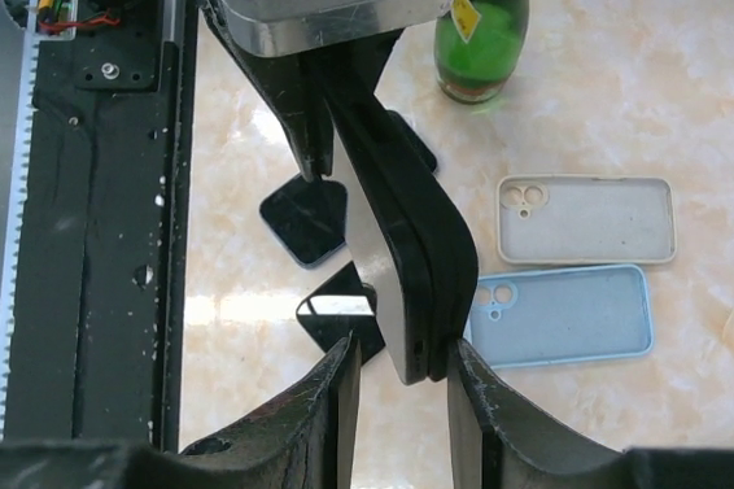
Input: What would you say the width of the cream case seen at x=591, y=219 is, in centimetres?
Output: 7.6 centimetres
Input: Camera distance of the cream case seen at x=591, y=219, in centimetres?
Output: 43.1 centimetres
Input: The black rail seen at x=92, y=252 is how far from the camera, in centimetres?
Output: 41.9 centimetres
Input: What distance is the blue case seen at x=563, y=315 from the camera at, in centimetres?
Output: 41.9 centimetres
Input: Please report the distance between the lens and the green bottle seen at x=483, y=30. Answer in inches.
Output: 13.5 inches
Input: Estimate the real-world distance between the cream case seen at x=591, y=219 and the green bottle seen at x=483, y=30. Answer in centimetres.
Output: 18.0 centimetres
